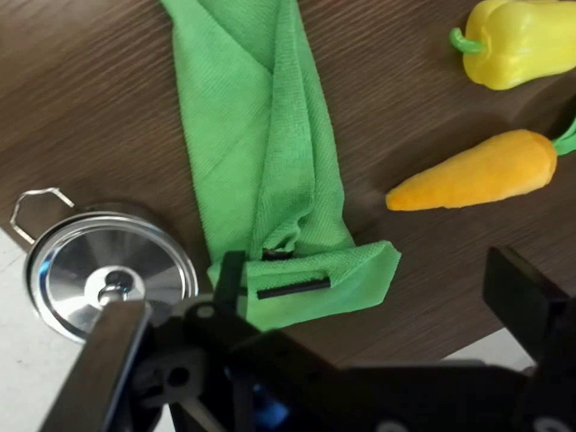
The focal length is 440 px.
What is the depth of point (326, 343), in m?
0.367
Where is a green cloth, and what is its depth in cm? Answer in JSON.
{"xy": [254, 111], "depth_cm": 27.2}
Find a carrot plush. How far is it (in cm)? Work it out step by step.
Location: (505, 167)
Endpoints: (507, 132), (535, 189)
Apparent size = sqrt((535 - 507)^2 + (189 - 132)^2) = 64 px
Physical size ≈ 4.1 cm
Depth = focal length * physical size / apparent size = 440 * 4.1 / 64 = 28.2 cm
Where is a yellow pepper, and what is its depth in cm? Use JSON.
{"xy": [521, 42], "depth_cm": 23.9}
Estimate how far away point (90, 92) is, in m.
0.268
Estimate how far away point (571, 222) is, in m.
0.339
